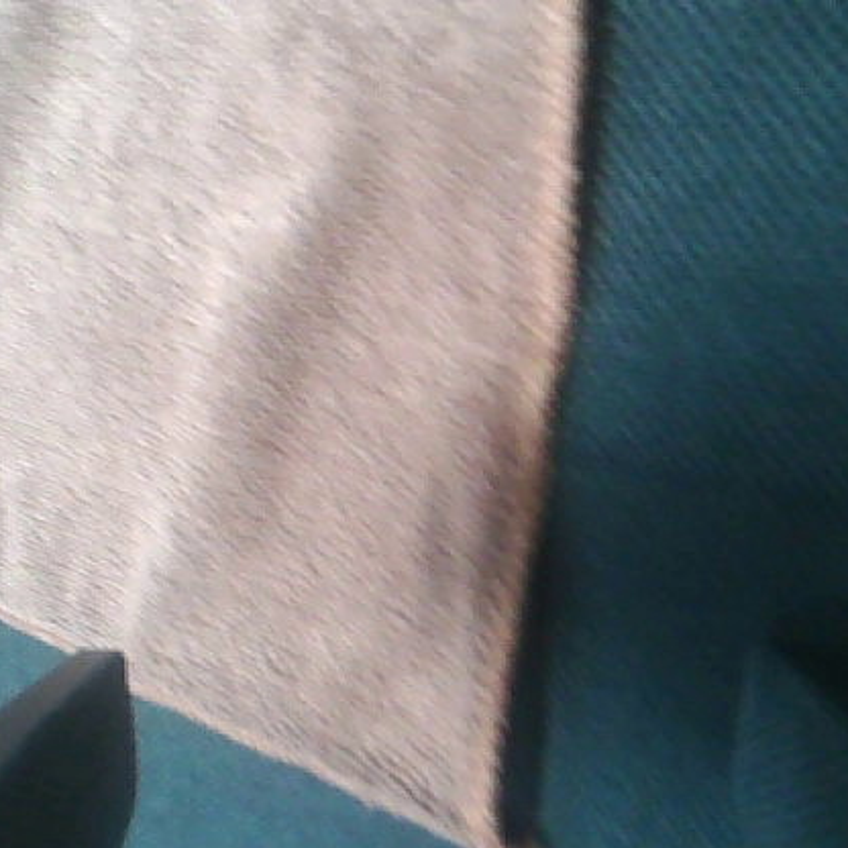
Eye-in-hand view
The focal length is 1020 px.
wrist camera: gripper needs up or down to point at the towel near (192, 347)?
up
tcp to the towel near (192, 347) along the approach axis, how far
51mm
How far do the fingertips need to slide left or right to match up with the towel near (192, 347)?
left 36mm
